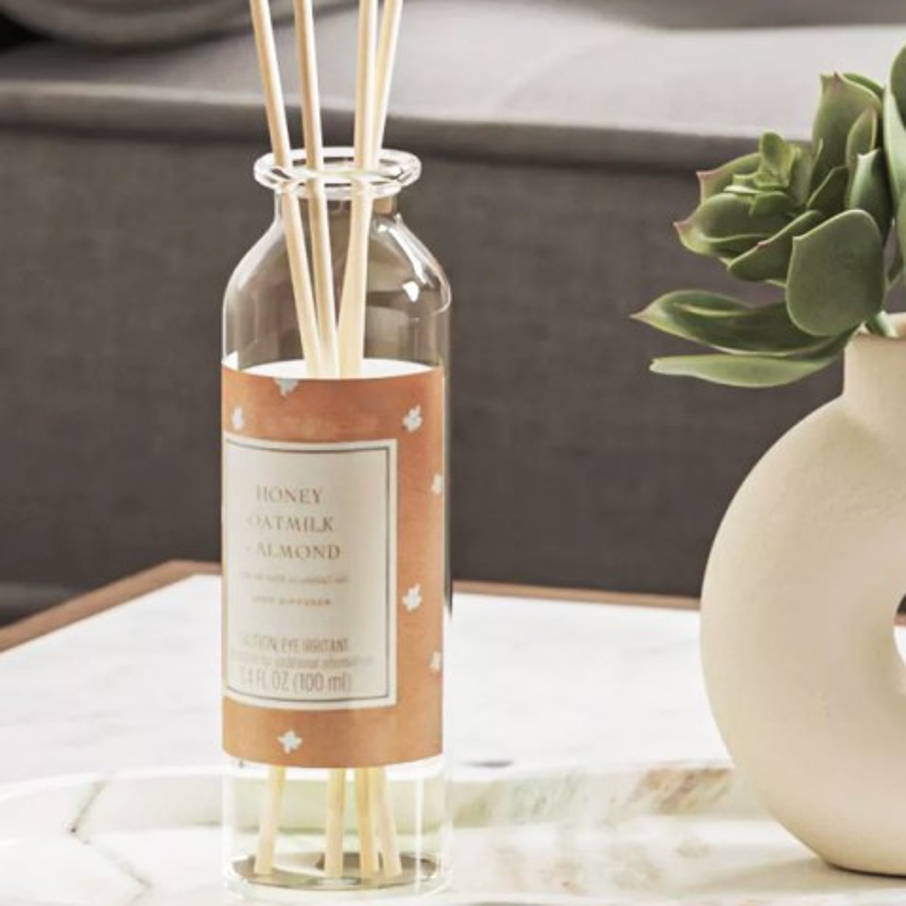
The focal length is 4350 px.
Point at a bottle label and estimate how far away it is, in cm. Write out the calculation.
Position in the image: (331, 566)
Edges: (331, 381), (331, 766)
Size in the image = 766 - 381 = 385 px
Real size ≈ 7.7 cm
Depth = focal length · real size / size in the image = 4350 · 7.7 / 385 = 87.0 cm
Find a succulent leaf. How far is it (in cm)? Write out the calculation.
Position in the image: (729, 324)
Edges: (636, 313), (831, 343)
Size in the image = √((831 - 636)² + (343 - 313)²) = 197 px
Real size ≈ 4.0 cm
Depth = focal length · real size / size in the image = 4350 · 4.0 / 197 = 88.3 cm
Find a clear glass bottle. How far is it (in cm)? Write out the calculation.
Position in the image: (335, 541)
Edges: (335, 150), (335, 888)
Size in the image = 888 - 150 = 738 px
Real size ≈ 14.7 cm
Depth = focal length · real size / size in the image = 4350 · 14.7 / 738 = 86.6 cm
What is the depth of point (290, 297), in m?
0.869
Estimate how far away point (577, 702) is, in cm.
112.1
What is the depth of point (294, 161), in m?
0.876
